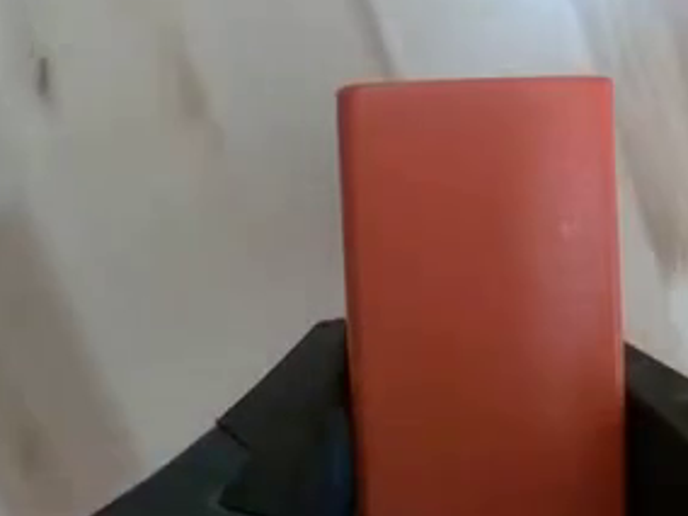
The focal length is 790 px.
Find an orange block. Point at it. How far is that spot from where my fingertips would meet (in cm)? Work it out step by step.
Where the fingertips would meet: pixel (471, 365), depth ≈ 10.9 cm
Orange block: pixel (476, 158), depth ≈ 8.3 cm
Forward = object depth - fingertip depth = 8.3 - 10.9 = -2.6 cm
Right of the fingertips ≈ -0.2 cm
Down from the fingertips ≈ -2.6 cm
Total distance = √(forward² + right² + down²) = √((-2.6)² + (-0.2)² + (-2.6)²) = 3.7 cm
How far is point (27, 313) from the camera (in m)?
0.192
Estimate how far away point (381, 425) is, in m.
0.083
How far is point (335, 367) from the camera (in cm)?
9.1
